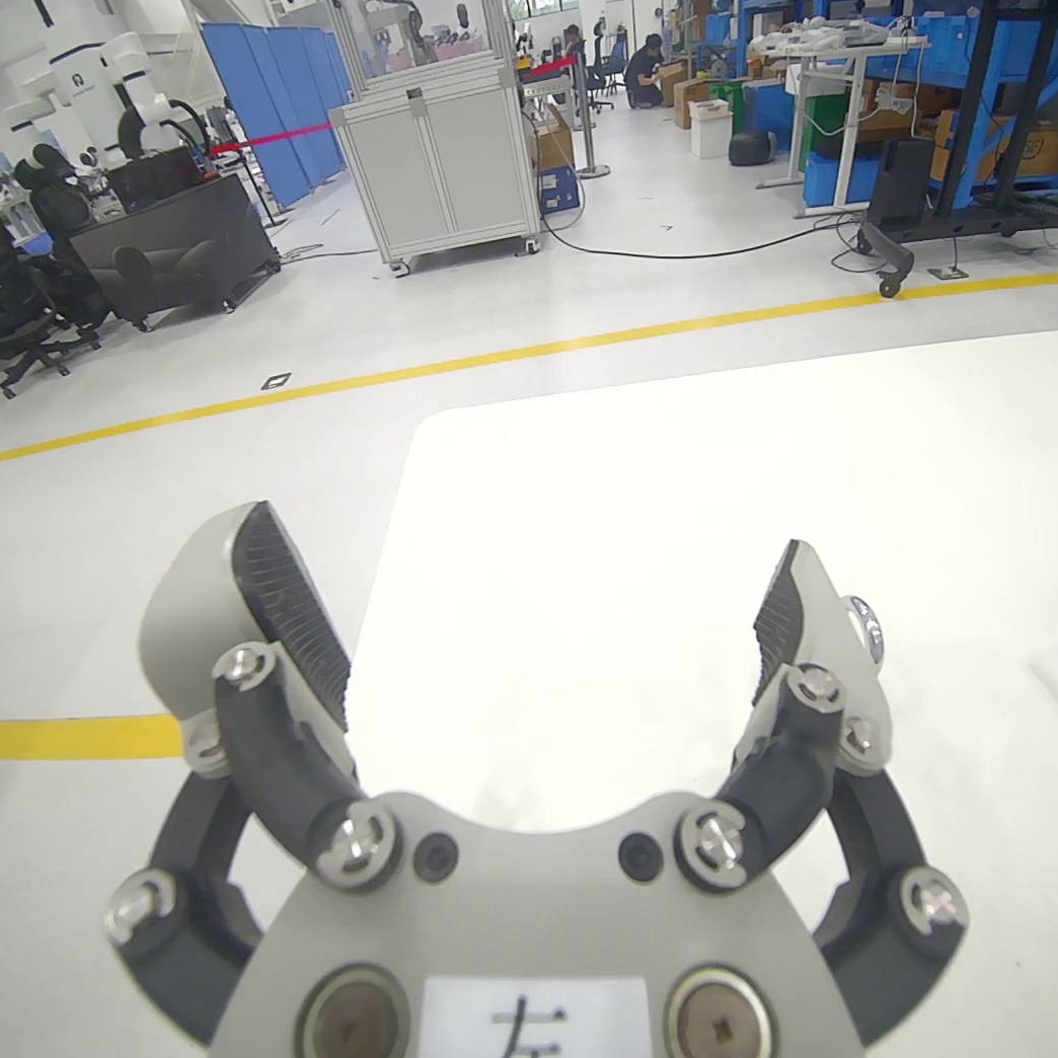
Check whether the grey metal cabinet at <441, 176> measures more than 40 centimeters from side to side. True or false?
true
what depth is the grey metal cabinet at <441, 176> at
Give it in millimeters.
2563 millimeters
